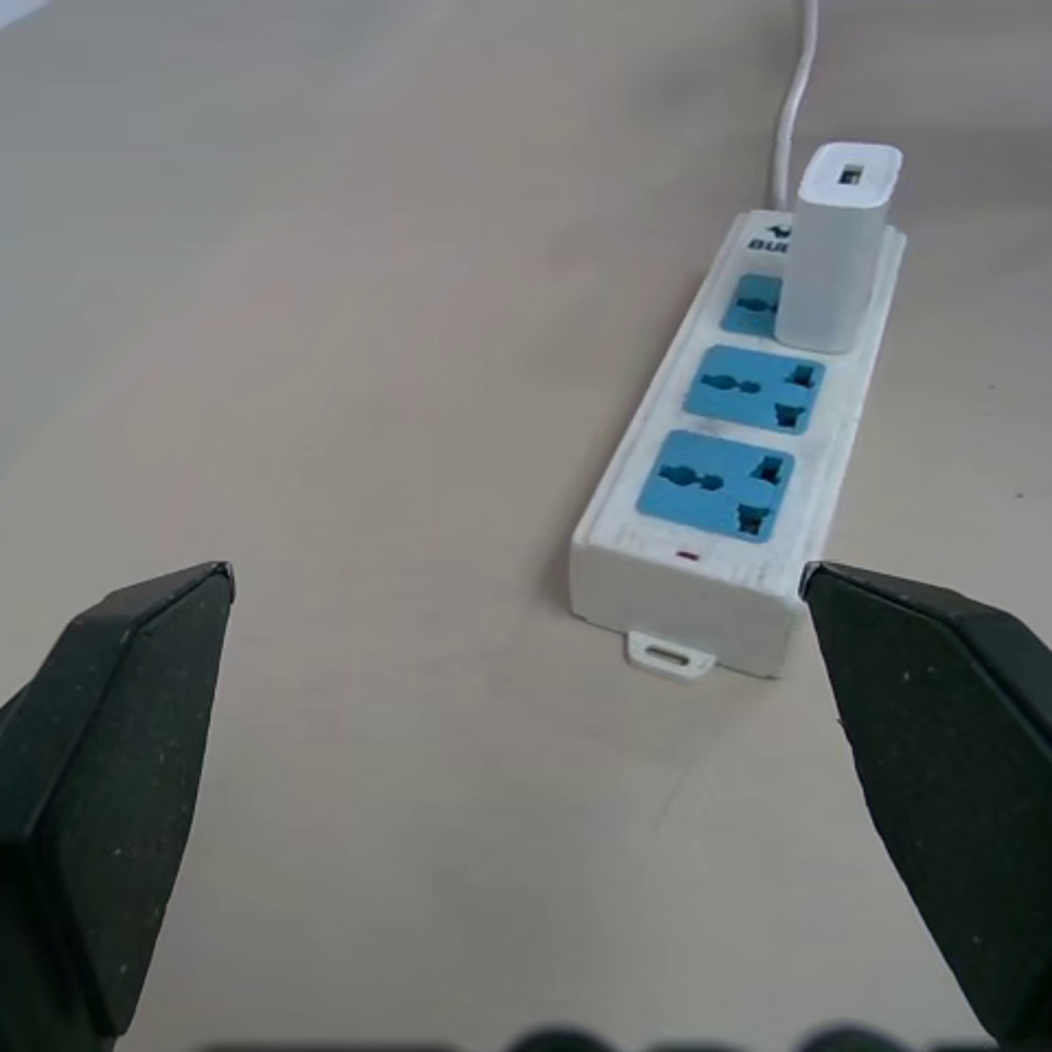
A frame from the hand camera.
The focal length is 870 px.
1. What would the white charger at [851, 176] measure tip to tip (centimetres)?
Approximately 5.5 centimetres.
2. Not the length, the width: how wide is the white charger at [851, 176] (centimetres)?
Approximately 2.3 centimetres.
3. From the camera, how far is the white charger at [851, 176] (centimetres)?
Approximately 22.5 centimetres.
